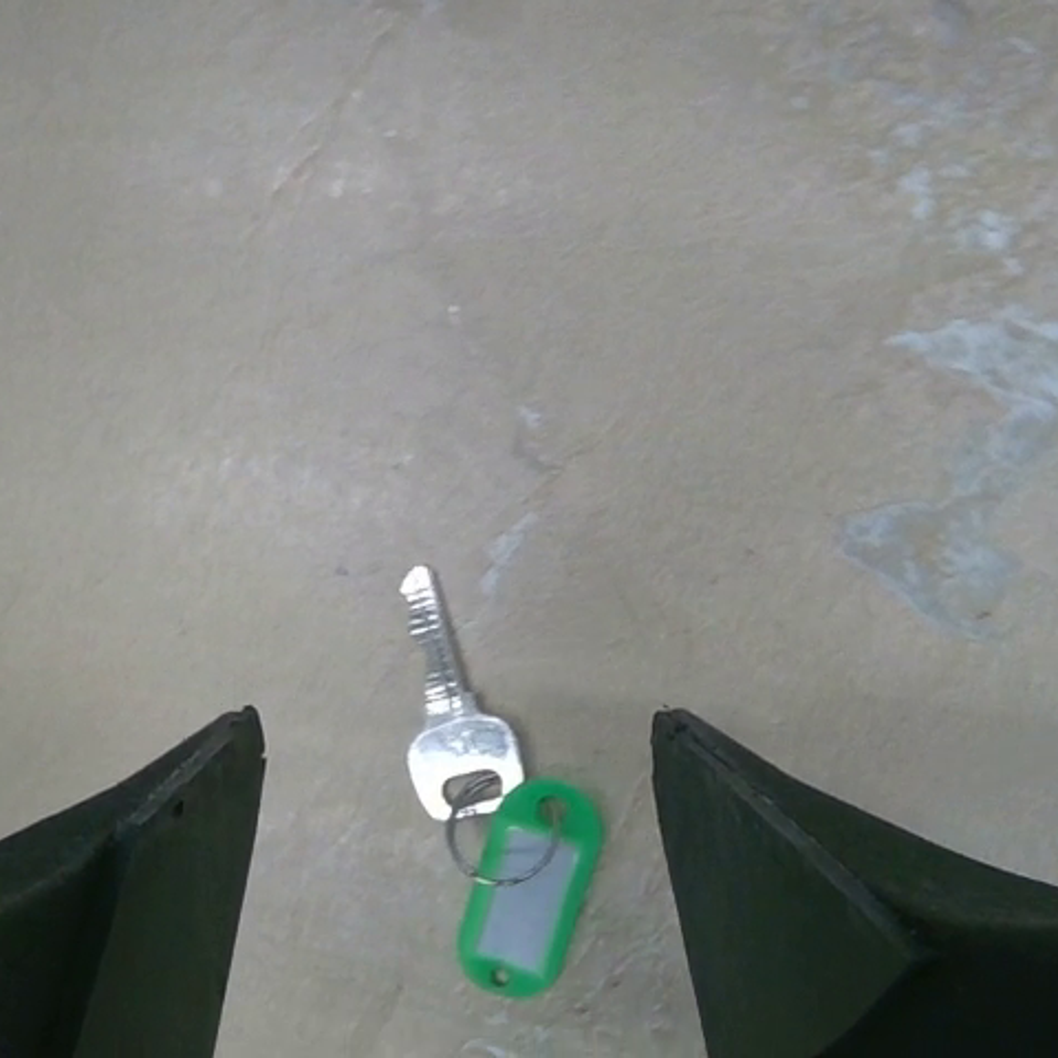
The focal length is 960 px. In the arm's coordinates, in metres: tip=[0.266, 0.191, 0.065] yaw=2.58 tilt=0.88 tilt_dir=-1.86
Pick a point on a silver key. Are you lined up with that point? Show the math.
Silver key: pixel (468, 739)
Spot straight below the gripper: (535, 674)
Error right in the picture ≈ -0.014 m
Error up in the picture ≈ -0.014 m
Picture right, in the arm's axes = (cos(yaw), sin(yaw)) = (cos(2.58), sin(2.58)) = (-0.846, 0.533)
Picture up, in the arm's axes = (-sin(yaw), cos(yaw)) = (-0.533, -0.846)
Move = error right · picture right + error up · picture up = -0.014 · (-0.846, 0.533) + (-0.014) · (-0.533, -0.846) = (0.019, 0.004) m
Goal = tip + move = (0.266, 0.191) + (0.019, 0.004) = (0.285, 0.195) m
Length of the move = √(0.019² + 0.004²) = 0.019 m
Lined up (within 0.02 m)? 0.019 < 0.02, so yes
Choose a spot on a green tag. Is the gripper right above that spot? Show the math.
Green tag: pixel (519, 915)
Spot straight below the gripper: (535, 674)
Error right in the picture ≈ -0.003 m
Error up in the picture ≈ -0.049 m
Picture right, in the arm's axes = (cos(yaw), sin(yaw)) = (cos(2.58), sin(2.58)) = (-0.846, 0.533)
Picture up, in the arm's axes = (-sin(yaw), cos(yaw)) = (-0.533, -0.846)
Move = error right · picture right + error up · picture up = -0.003 · (-0.846, 0.533) + (-0.049) · (-0.533, -0.846) = (0.029, 0.040) m
Goal = tip + move = (0.266, 0.191) + (0.029, 0.040) = (0.295, 0.231) m
Length of the move = √(0.029² + 0.040²) = 0.049 m
Lined up (within 0.02 m)? 0.049 ≥ 0.02, so no
